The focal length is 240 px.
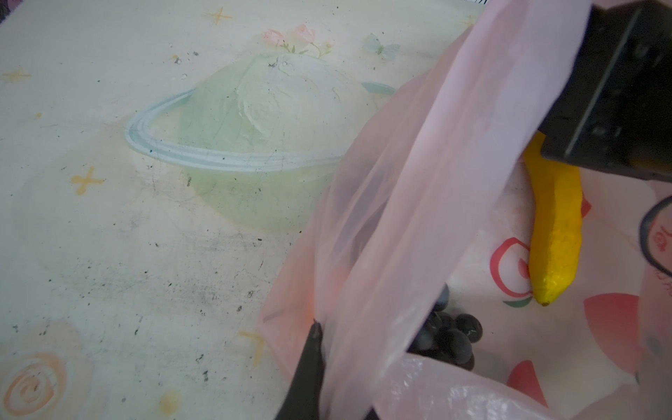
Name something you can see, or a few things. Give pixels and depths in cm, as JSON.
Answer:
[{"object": "yellow banana", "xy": [554, 233], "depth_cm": 19.4}]

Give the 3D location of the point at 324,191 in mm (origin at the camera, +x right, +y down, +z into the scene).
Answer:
(-4, -10, 212)

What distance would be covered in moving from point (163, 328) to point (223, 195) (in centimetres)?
9.9

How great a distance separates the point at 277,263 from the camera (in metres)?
0.187

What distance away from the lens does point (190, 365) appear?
0.517 feet

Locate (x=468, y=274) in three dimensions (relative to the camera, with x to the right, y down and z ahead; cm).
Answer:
(11.7, 5.6, 19.8)

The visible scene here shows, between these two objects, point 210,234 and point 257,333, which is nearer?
point 257,333

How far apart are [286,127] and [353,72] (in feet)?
0.344

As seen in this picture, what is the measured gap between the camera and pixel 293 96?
9.79 inches

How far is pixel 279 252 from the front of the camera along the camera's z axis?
0.190 m

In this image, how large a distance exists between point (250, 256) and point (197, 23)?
0.264 meters

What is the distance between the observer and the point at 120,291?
0.169 metres

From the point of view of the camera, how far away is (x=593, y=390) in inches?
6.91

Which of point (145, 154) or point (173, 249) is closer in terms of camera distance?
point (173, 249)

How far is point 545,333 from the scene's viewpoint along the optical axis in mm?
187

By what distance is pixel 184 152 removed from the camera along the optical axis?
0.698 feet

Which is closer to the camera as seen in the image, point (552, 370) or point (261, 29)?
point (552, 370)

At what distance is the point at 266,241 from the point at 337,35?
0.249m
